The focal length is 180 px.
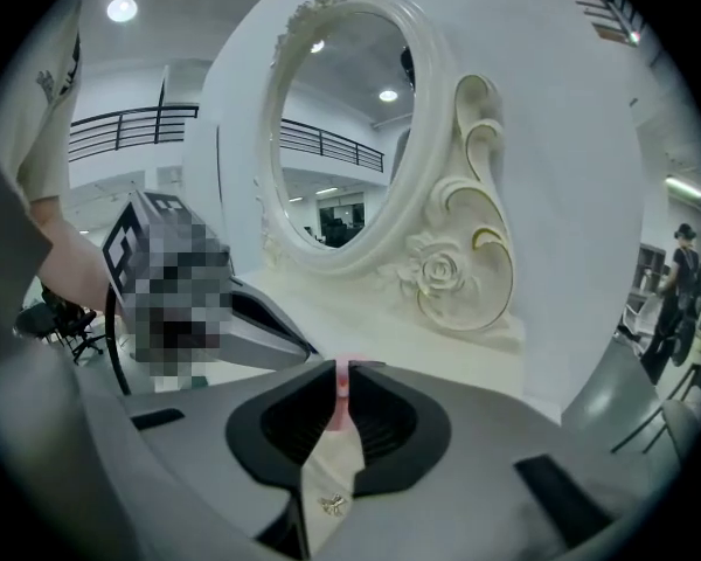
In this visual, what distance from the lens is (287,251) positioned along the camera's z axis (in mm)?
441

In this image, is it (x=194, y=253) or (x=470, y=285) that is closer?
(x=194, y=253)

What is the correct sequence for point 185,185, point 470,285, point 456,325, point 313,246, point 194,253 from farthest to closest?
point 185,185 > point 313,246 > point 456,325 > point 470,285 > point 194,253

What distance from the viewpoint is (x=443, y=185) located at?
17.4 centimetres

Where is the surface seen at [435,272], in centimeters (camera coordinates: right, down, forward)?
(10.2, -0.9, 20.3)

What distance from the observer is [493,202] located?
147mm

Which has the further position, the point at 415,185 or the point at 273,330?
the point at 415,185

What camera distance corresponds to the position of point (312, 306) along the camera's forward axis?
0.348 meters

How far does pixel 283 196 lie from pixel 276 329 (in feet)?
1.480

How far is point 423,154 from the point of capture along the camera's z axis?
0.172 metres

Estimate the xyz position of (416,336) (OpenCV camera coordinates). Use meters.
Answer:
(0.097, 0.082, 0.247)

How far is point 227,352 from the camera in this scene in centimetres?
10.8

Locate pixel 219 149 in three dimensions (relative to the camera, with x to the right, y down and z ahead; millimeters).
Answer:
(-944, -950, 892)

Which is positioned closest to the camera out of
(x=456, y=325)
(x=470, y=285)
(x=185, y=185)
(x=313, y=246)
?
(x=470, y=285)

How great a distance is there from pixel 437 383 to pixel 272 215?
52.2 centimetres

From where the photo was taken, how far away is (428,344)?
0.746 ft

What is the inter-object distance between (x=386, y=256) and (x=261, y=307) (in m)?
0.183

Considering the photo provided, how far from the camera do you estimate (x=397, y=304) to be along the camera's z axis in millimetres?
273

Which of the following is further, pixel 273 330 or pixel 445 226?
pixel 445 226

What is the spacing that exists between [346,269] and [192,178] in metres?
1.375

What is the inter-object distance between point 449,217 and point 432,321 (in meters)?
0.141

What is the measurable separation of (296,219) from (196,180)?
1.113 meters

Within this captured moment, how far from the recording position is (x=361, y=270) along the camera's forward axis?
11.65 inches
